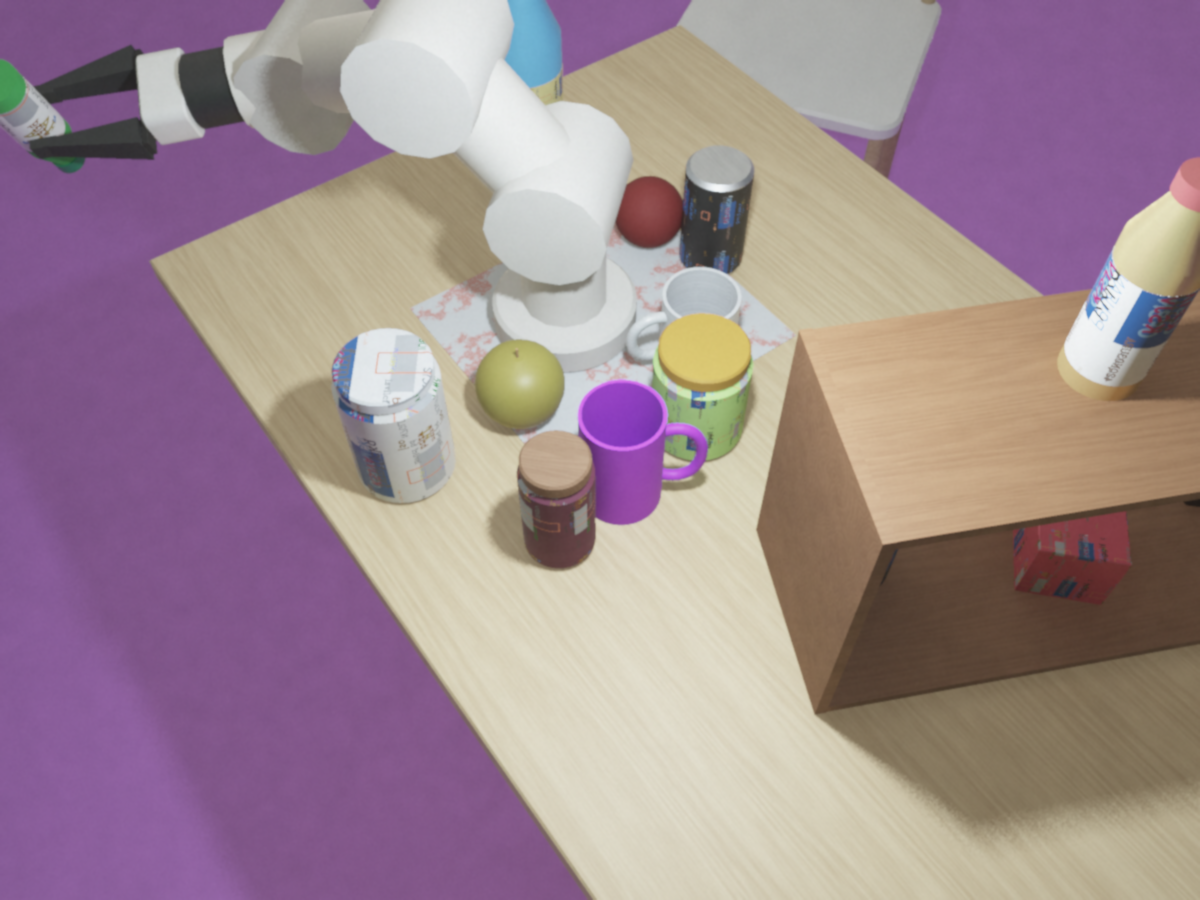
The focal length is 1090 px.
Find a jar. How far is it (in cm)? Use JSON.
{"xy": [704, 381], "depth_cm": 90.1}
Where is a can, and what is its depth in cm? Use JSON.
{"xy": [715, 208], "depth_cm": 104.7}
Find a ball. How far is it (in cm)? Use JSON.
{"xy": [649, 212], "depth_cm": 109.6}
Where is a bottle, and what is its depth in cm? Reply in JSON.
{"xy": [31, 116], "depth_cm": 99.6}
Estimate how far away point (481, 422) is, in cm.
102.0
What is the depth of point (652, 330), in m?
1.085
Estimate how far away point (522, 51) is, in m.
1.041
